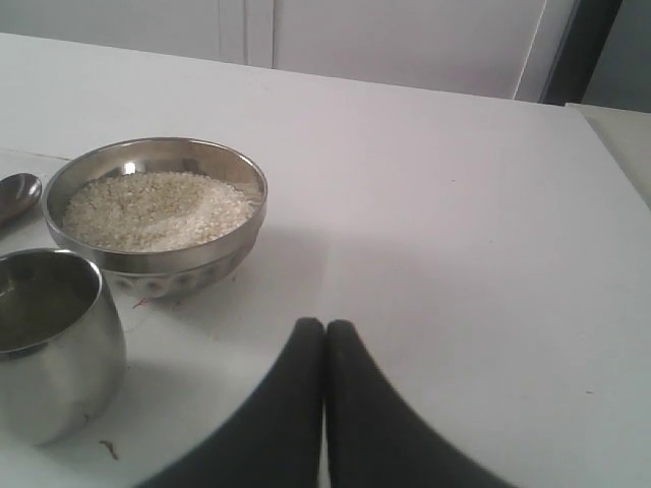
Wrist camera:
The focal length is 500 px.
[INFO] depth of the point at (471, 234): 44 cm
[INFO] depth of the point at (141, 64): 69 cm
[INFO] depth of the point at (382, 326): 34 cm
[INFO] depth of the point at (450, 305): 36 cm
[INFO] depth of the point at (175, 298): 34 cm
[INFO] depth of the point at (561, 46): 110 cm
